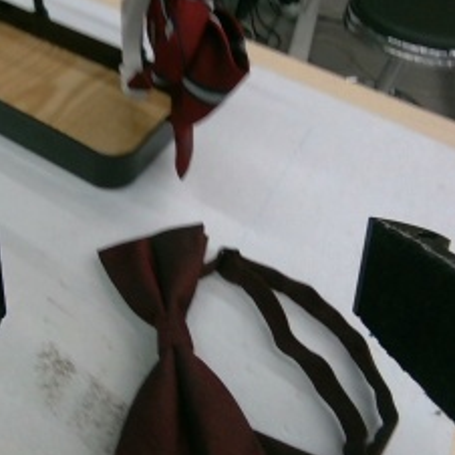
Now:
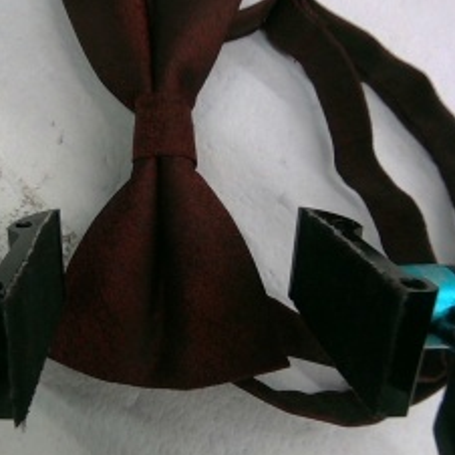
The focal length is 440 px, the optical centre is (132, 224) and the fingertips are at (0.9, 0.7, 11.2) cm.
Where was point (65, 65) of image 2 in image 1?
[108, 302]
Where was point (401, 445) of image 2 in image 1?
out of view
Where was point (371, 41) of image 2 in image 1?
[277, 272]
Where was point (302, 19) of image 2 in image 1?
[236, 265]
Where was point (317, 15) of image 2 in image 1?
[243, 263]
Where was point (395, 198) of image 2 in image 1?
[314, 358]
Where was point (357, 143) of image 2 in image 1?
[283, 329]
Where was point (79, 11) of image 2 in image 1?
[115, 271]
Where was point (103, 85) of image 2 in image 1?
[133, 311]
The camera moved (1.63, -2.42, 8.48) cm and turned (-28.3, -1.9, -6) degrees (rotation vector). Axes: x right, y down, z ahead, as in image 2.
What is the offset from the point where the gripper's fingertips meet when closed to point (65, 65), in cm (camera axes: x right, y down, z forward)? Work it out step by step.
Same point in image 1: (108, 302)
Lens distortion: small
Corrected for the turn = (108, 302) rotated by (28.3, 1.9, 6) degrees = (126, 77)
Shift in x = 126 - 65 = 61 px
Pixels from centre = 126 - 132 = -6 px
Depth = (focal length * move right - pixels from centre * move ahead) / shift = (440 * 1.63 - (-6) * 8.48) / 61 = (717.2 - (-50.88)) / 61 = 768.08 / 61 = 12.6 cm
Right of the camera = (x - centre x) * depth / focal length = (65 - 132) * 12.6 / 440 = -1.9 cm
Down from the camera = (y - centre y) * depth / focal length = (65 - 224) * 12.6 / 440 = -4.6 cm
From the fingertips = (right, down, depth) - fingertips = (-1.9, -4.6, 12.6) - (0.9, 0.7, 11.2) = (-2.8, -5.3, 1.4) cm
Would closing now pinch that exact spot? no
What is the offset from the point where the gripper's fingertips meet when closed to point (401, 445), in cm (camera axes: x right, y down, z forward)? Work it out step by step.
Same point in image 1: out of view, so can't triangulate
Depth by eye ≈ 11.9 cm
Right of the camera ≈ 7.4 cm
Down from the camera ≈ 6.1 cm
From the fingertips = (right, down, depth) - fingertips = (7.4, 6.1, 11.9) - (0.9, 0.7, 11.2) = (6.5, 5.4, 0.7) cm
Would closing now pinch that exact spot? no
